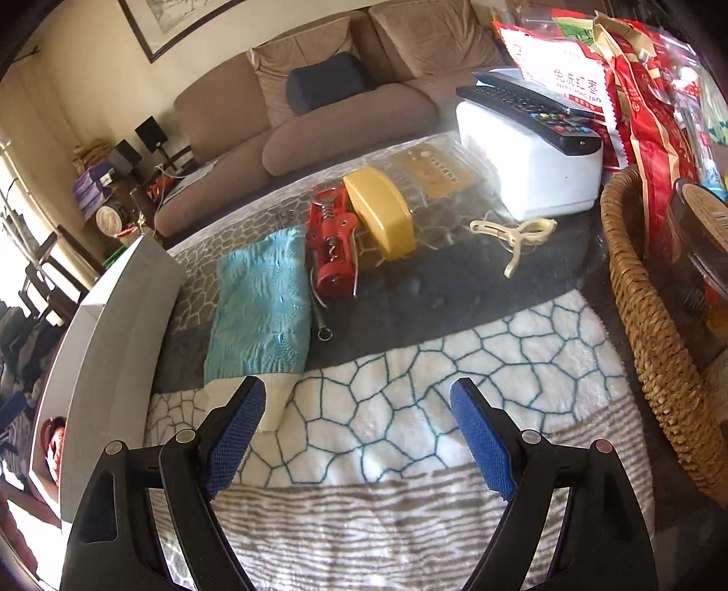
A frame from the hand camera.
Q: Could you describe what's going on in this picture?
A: A gripper with two dark fingers and blue pads reaches over a table covered with patterned cloth in a living room. On the table are a folded cloth, a corkscrew, a yellow object, a loop of pale cord, remotes on a white box and a wicker basket with snack packets. Behind it there is a sofa with cushions and a framed picture on the wall.
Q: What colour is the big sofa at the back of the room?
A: Brown
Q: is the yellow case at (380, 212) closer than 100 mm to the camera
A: No.
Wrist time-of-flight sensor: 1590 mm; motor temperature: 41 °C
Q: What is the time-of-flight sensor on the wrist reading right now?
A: 1590 mm
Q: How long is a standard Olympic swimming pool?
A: A standard Olympic swimming pool is 50 metres long.
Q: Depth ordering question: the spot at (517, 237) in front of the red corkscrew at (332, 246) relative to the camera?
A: Yes.
